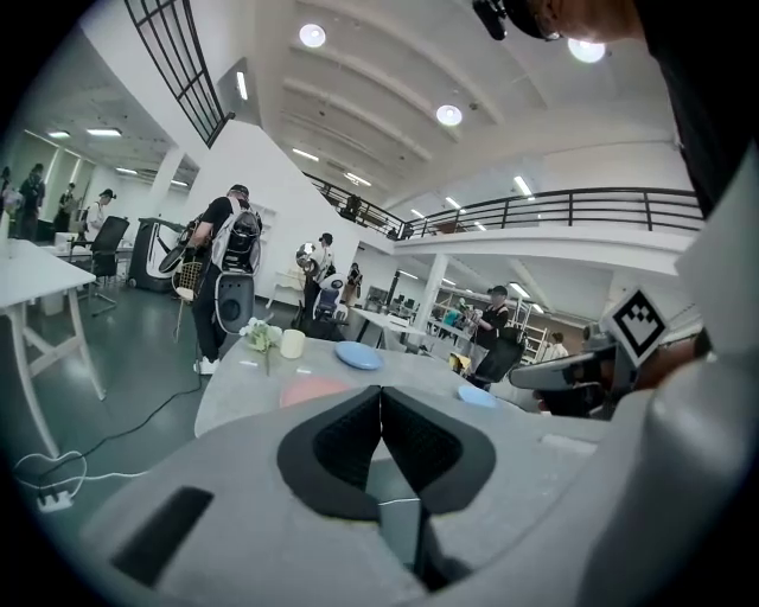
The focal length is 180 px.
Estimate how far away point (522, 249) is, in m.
2.495
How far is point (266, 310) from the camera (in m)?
3.054
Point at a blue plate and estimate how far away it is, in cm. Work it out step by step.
Pixel: (357, 355)
Edges: (335, 348), (382, 363)
Size in the image = sqrt((382 - 335)^2 + (363 - 348)^2) = 49 px
True size: about 24.2 cm
Depth = focal length * true size / size in the image = 180 * 24.2 / 49 = 88.9 cm
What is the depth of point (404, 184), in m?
6.806
